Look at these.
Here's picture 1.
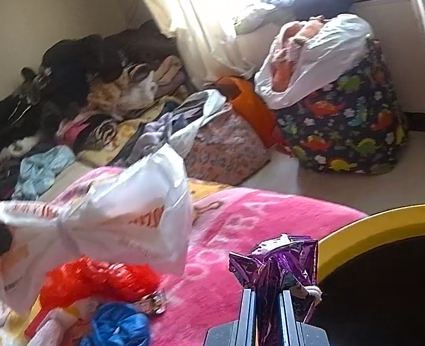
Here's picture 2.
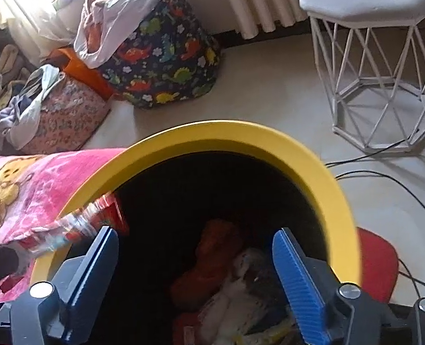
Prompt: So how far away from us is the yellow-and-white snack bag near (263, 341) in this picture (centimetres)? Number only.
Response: 29.4

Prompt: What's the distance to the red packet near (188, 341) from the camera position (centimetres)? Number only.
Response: 30.3

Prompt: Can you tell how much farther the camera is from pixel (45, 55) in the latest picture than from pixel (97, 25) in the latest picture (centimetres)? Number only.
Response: 50.1

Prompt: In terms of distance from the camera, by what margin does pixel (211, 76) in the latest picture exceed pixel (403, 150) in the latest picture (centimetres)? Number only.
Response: 55.3

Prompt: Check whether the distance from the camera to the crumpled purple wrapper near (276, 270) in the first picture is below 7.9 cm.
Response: no

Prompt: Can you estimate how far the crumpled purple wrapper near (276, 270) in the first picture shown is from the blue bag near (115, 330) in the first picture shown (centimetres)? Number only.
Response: 24.4

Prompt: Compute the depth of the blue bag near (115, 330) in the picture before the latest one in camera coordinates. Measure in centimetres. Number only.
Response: 29.1

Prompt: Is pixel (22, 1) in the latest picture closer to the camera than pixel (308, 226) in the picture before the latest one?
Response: no

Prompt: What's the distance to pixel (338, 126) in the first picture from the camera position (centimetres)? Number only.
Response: 110.4

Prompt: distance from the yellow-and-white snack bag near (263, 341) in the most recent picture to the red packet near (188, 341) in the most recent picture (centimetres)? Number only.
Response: 8.9

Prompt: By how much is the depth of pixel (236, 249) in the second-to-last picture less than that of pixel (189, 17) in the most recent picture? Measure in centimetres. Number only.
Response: 76.6

